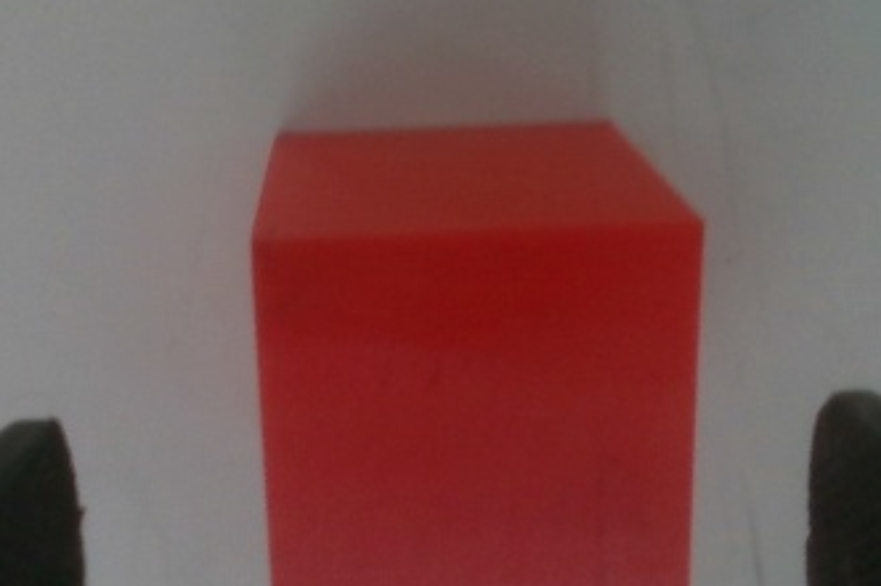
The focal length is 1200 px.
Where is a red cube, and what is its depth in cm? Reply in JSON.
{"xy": [471, 383], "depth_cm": 12.9}
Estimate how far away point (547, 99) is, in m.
0.171
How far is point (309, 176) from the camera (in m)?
0.150
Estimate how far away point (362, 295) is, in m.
0.126
